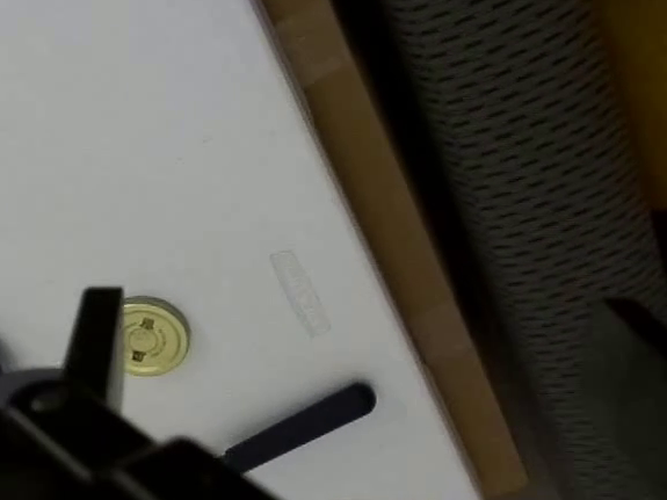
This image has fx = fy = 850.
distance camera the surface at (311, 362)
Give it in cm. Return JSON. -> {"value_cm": 64.2}
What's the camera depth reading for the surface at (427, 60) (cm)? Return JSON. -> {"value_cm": 60.4}
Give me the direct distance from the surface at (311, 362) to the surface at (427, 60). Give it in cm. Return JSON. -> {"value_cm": 23.3}
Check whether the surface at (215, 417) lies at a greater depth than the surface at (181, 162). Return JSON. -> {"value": true}
